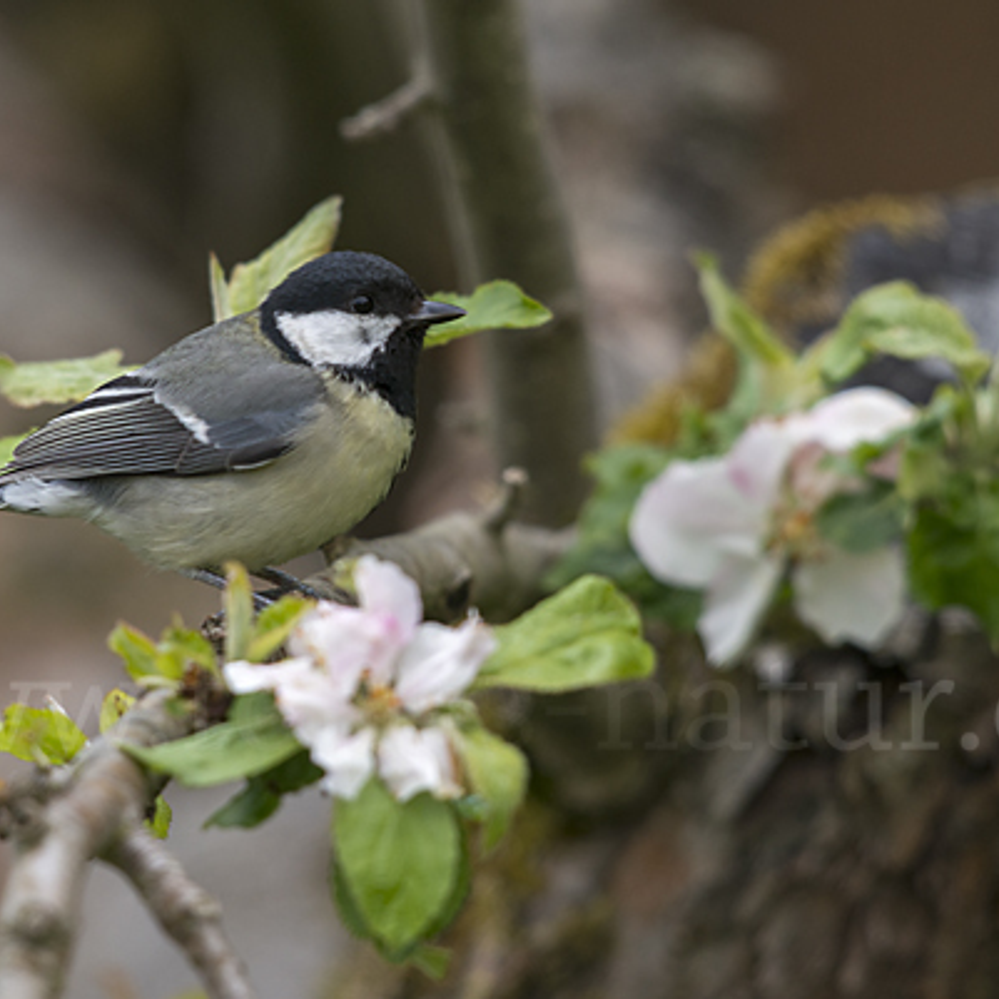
Prompt: Checking: how far is the great tit at (227,432) from the white apple blossom at (773,526)?
Response: around 109 mm

Prompt: Can you tell how far the great tit is from the camera?
Response: around 365 mm

Prompt: How long would a straight line from the surface at (873,766) to the surface at (56,808) be?
Response: around 215 mm

Prompt: Compute the depth of the white apple blossom at (773,526) in camera coordinates.
Response: around 331 mm

Prompt: How far do you reckon the surface at (332,439) is from the surface at (975,479)?
Response: around 122 mm

